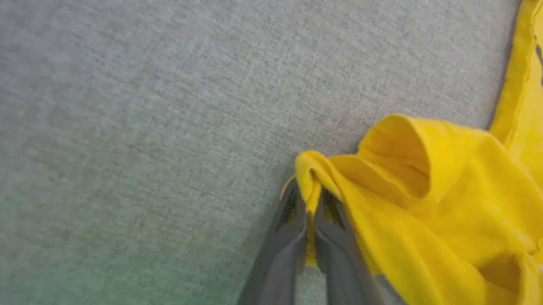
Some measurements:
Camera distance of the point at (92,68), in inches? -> ~3.5 inches.
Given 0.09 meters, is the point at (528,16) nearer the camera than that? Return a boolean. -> False
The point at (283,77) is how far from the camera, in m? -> ~0.103 meters.
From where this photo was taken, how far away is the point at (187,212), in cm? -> ~9.2 centimeters.
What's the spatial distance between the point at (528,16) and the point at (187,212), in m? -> ~0.191 meters.
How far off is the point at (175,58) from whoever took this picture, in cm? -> ~9.4 centimeters.
